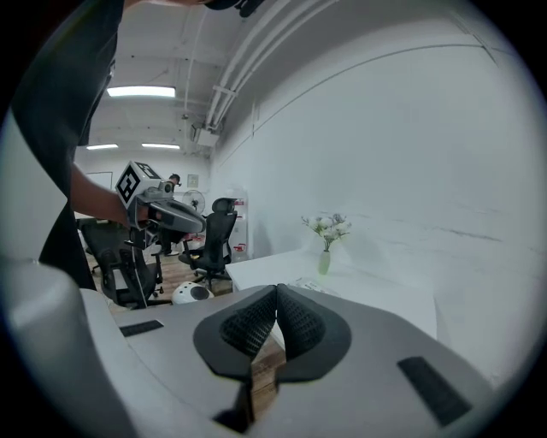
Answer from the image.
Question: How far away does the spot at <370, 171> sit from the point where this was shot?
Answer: 0.65 meters

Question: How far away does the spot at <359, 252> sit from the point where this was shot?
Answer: 0.71 meters

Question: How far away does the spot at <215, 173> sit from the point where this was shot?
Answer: 3.84 meters

